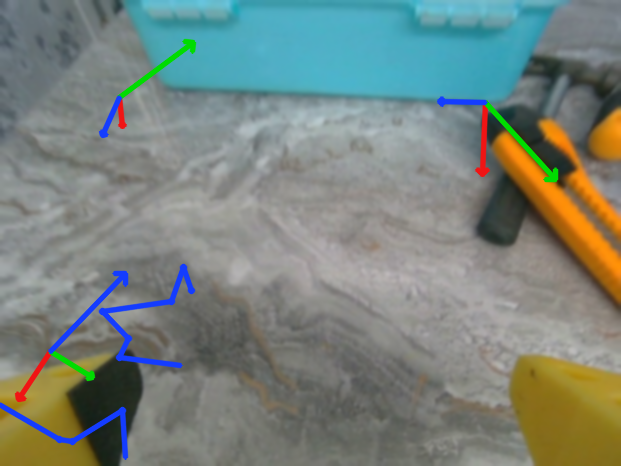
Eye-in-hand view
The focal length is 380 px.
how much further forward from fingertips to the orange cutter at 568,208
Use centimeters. 9.4 centimeters
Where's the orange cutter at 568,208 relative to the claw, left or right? right
